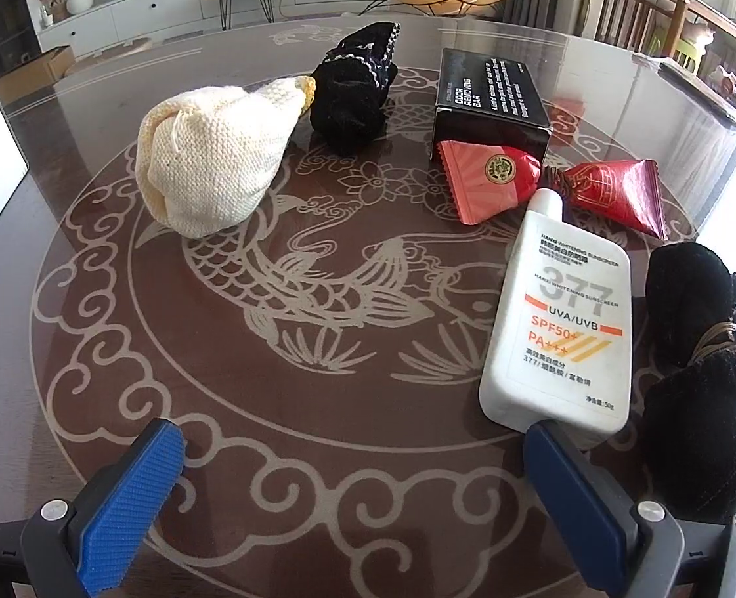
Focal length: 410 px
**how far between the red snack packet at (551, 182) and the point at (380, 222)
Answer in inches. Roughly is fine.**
It comes to 3 inches.

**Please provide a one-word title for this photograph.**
Tabletop

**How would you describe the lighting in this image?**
The scene is lit by bright light that produces glossy reflections on the surface, particularly toward the right side.

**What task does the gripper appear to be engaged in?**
The open gripper appears to be positioned to pick up or sort small items on a tabletop.

